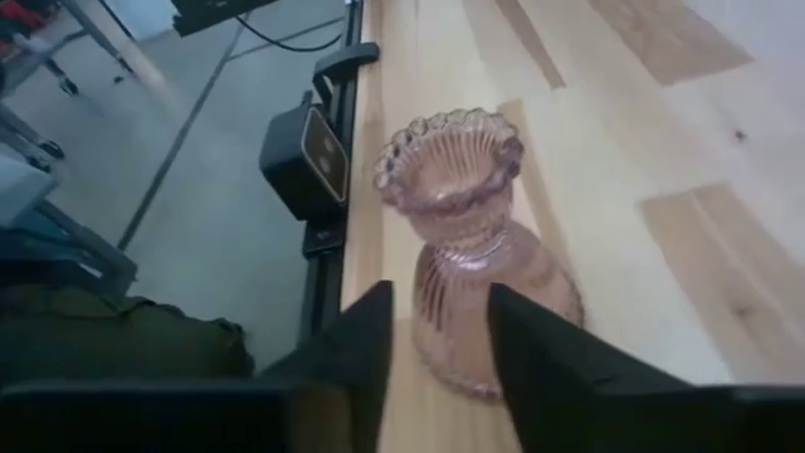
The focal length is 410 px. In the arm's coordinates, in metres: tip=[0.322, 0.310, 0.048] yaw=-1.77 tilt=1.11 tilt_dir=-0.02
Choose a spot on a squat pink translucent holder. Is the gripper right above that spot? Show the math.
Squat pink translucent holder: at (472, 252)
Where the gripper would land: (476, 360)
Error right in the picture ≈ 0.010 m
Error up in the picture ≈ 0.012 m
Picture right, in the arm's axes = (cos(yaw), sin(yaw)) = (cos(-1.77), sin(-1.77)) = (-0.198, -0.980)
Picture up, in the arm's axes = (-sin(yaw), cos(yaw)) = (0.980, -0.198)
Move = error right × picture right + error up × picture up = 0.010 × (-0.198, -0.980) + 0.012 × (0.980, -0.198) = (0.010, -0.012) m
Target = tip + move = (0.322, 0.310) + (0.010, -0.012) = (0.332, 0.298) m
Length of the move = √(0.010² + (-0.012)²) = 0.016 m
Lined up (within 0.02 m)? 0.016 < 0.02, so yes
